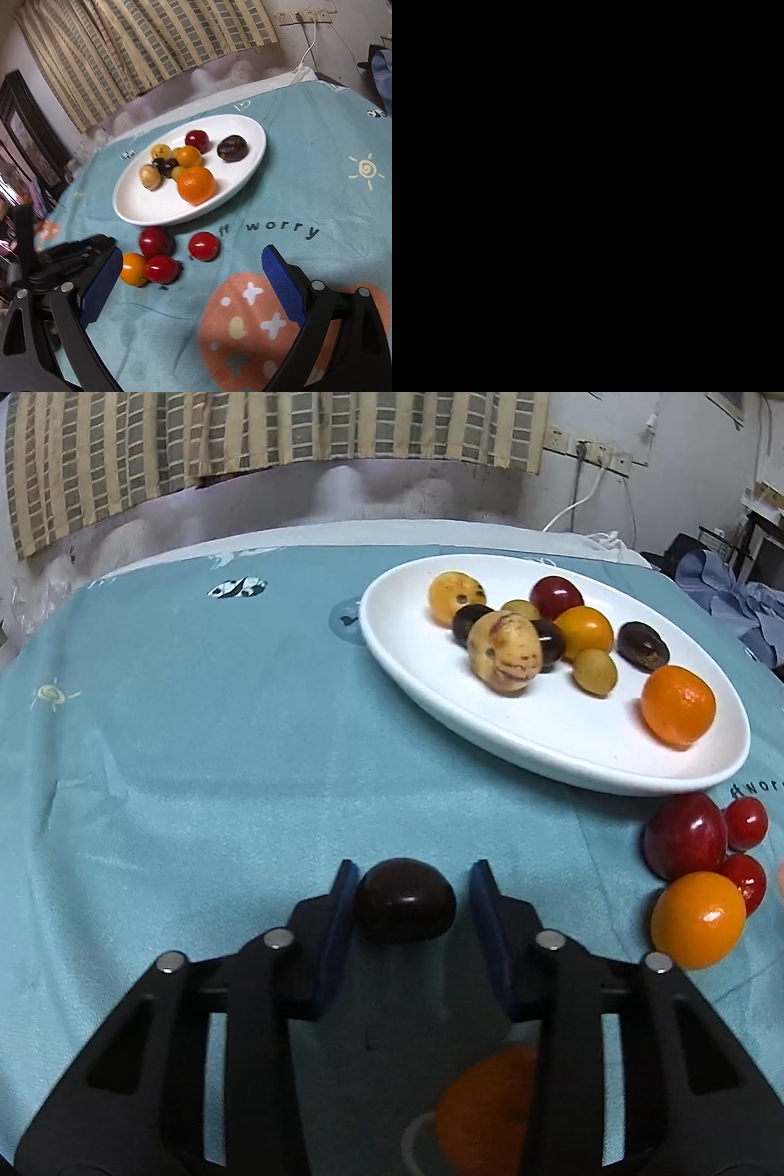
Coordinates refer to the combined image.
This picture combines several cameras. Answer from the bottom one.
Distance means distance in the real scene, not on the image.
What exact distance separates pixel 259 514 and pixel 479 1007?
105.5 cm

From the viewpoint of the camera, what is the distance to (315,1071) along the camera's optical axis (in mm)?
86

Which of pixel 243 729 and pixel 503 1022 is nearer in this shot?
pixel 503 1022

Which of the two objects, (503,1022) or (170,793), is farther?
(170,793)

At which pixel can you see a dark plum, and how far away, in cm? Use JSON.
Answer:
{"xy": [405, 901], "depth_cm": 10.1}

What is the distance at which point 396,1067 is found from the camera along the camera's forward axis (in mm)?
88

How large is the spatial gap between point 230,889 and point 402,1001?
0.233 ft

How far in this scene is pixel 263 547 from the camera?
36.9cm

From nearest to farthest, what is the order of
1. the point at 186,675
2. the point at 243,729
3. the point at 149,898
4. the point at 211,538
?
the point at 149,898 < the point at 243,729 < the point at 186,675 < the point at 211,538

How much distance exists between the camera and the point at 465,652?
0.688 ft

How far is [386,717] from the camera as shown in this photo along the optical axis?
0.18 m

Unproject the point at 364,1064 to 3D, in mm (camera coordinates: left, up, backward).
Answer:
(10, -85, -88)

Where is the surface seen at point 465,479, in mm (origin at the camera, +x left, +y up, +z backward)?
(-183, 812, -726)

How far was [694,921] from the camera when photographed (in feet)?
0.28

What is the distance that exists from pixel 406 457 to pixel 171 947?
97.0 cm

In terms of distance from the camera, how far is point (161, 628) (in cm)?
23.9

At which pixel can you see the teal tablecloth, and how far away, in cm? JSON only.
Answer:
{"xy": [202, 766], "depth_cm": 15.6}

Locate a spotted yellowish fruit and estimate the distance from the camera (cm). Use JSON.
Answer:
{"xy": [503, 652], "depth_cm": 16.4}

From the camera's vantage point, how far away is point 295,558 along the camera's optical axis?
0.33 meters

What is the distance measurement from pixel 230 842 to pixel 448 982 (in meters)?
0.09
